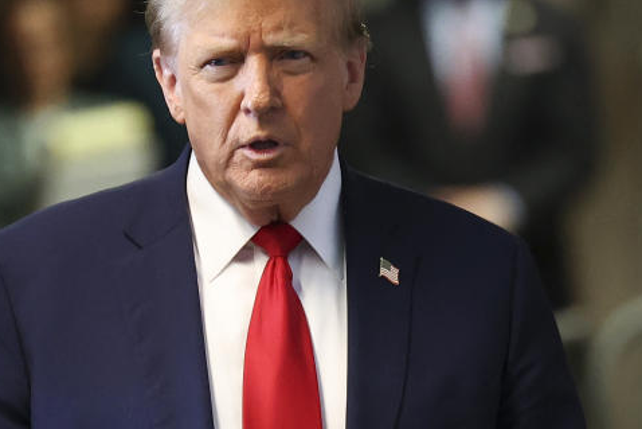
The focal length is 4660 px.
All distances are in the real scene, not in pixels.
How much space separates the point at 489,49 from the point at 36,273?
8.59 meters

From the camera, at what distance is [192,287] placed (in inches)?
210

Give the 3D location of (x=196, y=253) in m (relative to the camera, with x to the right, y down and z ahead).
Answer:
(-0.15, 0.05, 5.46)

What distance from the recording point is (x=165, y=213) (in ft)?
18.0

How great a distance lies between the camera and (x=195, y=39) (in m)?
5.23

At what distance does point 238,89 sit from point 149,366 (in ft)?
1.08

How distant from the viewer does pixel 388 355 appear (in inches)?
208

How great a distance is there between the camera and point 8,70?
14248 millimetres

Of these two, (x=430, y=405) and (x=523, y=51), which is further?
(x=523, y=51)

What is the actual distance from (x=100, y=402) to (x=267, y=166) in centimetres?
33

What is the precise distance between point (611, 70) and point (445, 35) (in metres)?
4.33

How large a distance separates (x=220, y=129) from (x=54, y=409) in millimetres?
368

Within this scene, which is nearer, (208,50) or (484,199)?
(208,50)

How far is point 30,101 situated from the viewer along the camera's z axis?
554 inches

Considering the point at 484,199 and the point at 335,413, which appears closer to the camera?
the point at 335,413

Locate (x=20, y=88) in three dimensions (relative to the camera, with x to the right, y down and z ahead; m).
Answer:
(-0.91, -0.38, 14.14)

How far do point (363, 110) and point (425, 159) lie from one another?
33 centimetres

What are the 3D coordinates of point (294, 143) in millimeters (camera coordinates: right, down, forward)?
(-29, -80, 5245)

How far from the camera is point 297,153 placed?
5256 millimetres

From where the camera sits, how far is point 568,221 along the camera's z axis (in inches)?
709

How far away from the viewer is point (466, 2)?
1396 cm
